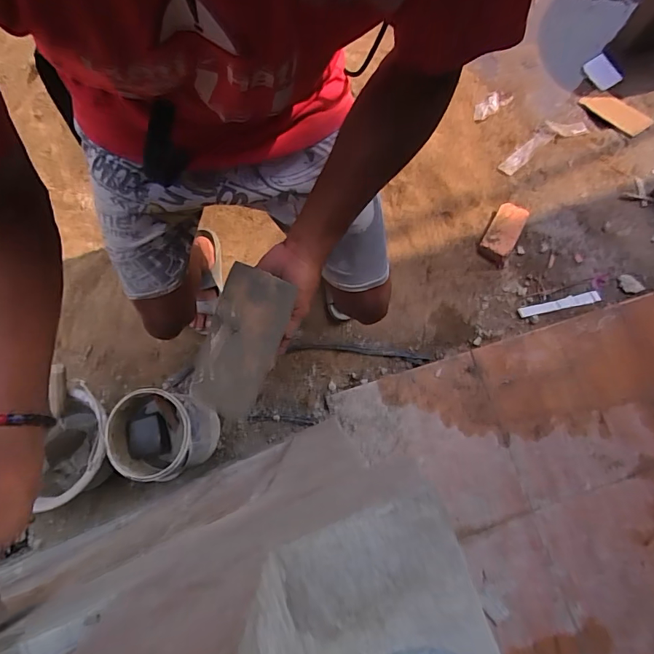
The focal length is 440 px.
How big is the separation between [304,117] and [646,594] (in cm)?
115.4

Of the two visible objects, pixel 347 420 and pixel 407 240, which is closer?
pixel 347 420

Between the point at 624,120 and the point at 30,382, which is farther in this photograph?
the point at 624,120

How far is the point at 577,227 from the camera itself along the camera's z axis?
1.153 meters

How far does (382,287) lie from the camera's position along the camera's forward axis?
681mm

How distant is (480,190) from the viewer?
1186mm

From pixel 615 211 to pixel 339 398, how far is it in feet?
2.867

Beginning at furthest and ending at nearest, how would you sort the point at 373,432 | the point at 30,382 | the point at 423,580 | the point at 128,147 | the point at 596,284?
the point at 596,284
the point at 373,432
the point at 128,147
the point at 30,382
the point at 423,580

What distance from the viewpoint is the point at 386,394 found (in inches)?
41.20

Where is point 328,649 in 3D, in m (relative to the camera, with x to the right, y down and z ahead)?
(0.001, 0.153, 0.210)

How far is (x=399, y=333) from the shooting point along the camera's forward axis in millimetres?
1099

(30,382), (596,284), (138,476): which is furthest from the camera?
(596,284)

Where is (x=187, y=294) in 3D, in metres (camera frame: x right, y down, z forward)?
(-0.224, -0.052, 0.713)

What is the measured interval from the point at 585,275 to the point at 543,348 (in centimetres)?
24.4

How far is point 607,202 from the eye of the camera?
3.865 ft

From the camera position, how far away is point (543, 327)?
1.065 metres

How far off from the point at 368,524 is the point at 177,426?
834 millimetres

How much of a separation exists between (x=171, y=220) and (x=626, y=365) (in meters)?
1.004

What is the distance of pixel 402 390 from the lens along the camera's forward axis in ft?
3.430

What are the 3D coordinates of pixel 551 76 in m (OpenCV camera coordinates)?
(0.678, -0.755, 1.337)

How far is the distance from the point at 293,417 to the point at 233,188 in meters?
0.604

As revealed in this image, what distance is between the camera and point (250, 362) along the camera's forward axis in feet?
1.564

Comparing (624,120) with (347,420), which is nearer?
(347,420)
